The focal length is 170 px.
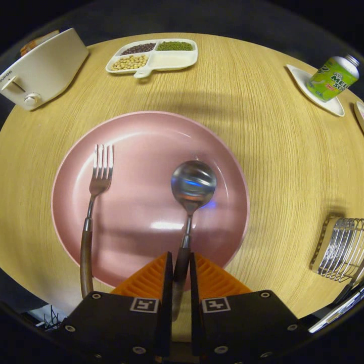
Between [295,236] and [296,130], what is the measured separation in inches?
6.71

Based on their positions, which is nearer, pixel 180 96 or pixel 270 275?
pixel 270 275

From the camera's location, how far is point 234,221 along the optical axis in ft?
0.494

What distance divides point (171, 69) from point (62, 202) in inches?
10.32

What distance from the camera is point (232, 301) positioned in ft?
0.189

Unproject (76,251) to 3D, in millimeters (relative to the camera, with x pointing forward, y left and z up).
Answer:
(142, 118, -88)

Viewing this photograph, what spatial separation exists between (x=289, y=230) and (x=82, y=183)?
257 millimetres

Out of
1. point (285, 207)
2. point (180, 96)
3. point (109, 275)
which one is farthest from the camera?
point (180, 96)

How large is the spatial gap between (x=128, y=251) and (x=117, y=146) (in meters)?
0.136

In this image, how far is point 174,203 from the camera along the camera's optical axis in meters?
0.167

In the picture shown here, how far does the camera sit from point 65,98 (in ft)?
0.675

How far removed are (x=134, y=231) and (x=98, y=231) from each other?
0.044 m

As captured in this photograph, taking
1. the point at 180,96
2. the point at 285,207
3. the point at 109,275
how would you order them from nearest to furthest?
the point at 109,275 < the point at 285,207 < the point at 180,96

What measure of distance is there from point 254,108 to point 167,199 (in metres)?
0.184

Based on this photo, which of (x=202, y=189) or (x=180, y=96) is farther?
(x=180, y=96)

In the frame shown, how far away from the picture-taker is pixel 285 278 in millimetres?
152

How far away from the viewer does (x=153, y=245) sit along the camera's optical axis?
0.524ft

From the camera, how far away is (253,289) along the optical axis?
0.153 meters

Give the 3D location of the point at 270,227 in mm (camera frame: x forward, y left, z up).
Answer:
(166, -103, -59)

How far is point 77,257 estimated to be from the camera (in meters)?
0.136

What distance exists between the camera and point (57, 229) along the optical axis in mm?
139

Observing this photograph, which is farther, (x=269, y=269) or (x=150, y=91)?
(x=150, y=91)

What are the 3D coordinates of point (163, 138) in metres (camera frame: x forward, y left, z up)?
(0.175, 0.020, 0.054)
